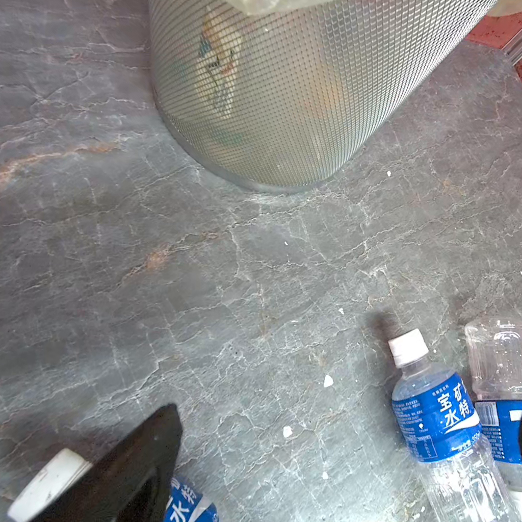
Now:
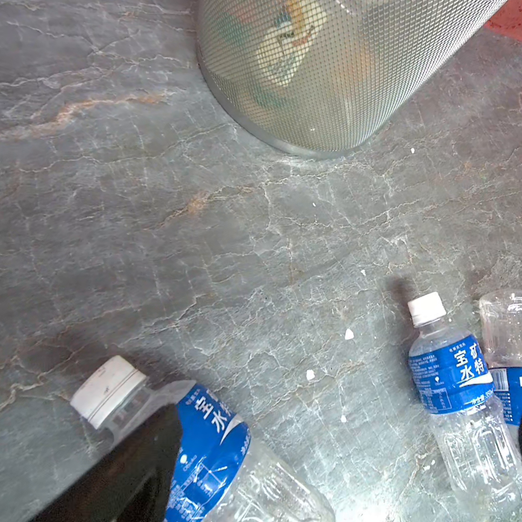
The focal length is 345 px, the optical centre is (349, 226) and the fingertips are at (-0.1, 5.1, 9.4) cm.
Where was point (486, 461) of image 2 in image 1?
[474, 505]
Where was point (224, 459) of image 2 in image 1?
out of view
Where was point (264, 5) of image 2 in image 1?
[212, 51]
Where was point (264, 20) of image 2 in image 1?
[214, 66]
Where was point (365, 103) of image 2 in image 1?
[335, 135]
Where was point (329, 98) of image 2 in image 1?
[294, 133]
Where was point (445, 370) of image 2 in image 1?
[429, 416]
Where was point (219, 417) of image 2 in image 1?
[180, 510]
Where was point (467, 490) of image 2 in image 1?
out of view
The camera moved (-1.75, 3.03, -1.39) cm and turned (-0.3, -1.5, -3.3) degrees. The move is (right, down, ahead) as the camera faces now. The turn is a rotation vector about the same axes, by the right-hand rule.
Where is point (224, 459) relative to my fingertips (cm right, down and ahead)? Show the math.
Match in image 1: out of view, so can't triangulate
Depth ≈ 18.3 cm
Right of the camera ≈ -6.6 cm
Down from the camera ≈ 11.6 cm
From the fingertips = (right, down, depth) − fingertips = (-6.6, 11.6, 18.3) − (-0.1, 5.1, 9.4) = (-6.5, 6.5, 8.9) cm
If I closed now, would that point be between the fingertips? no
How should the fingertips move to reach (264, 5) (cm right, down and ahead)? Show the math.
Match in image 1: (212, 51)
Lens distortion: small, but non-square pixels can throw off triangulation
Depth ≈ 23.7 cm
Right of the camera ≈ -5.8 cm
Down from the camera ≈ -14.2 cm
From the fingertips = (right, down, depth) − fingertips = (-5.8, -14.2, 23.7) − (-0.1, 5.1, 9.4) = (-5.7, -19.3, 14.3) cm
If I closed now, would that point be between the fingertips? no
